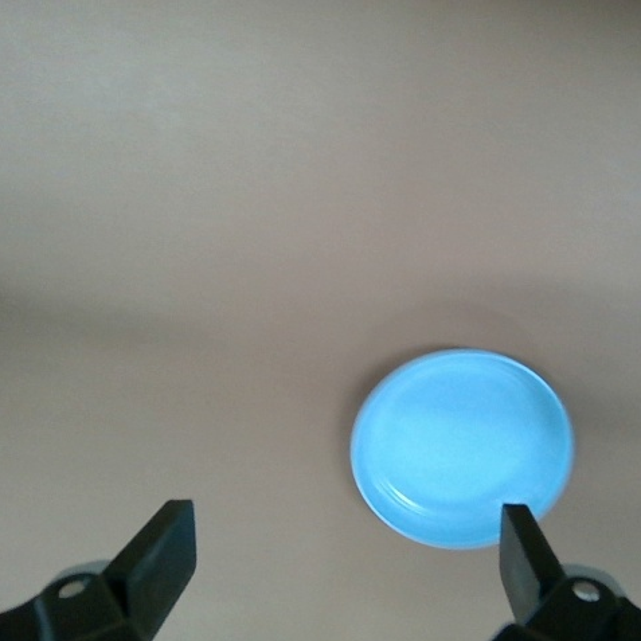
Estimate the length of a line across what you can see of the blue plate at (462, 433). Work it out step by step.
Physical span: about 19.8 cm
Edge pixels: (367, 503), (552, 392)
Span in the image = sqrt((552 - 367)^2 + (503 - 392)^2) = 216 px
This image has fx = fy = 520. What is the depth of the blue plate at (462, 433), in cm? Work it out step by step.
Depth = focal length * physical span / span in the image = 520 * 19.8 / 216 = 47.7 cm
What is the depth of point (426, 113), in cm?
41.3
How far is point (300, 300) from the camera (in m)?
0.454
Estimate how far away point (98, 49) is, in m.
0.399
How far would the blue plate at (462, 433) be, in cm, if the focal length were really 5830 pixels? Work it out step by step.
Depth = focal length * physical span / span in the image = 5830 * 19.8 / 216 = 534.4 cm
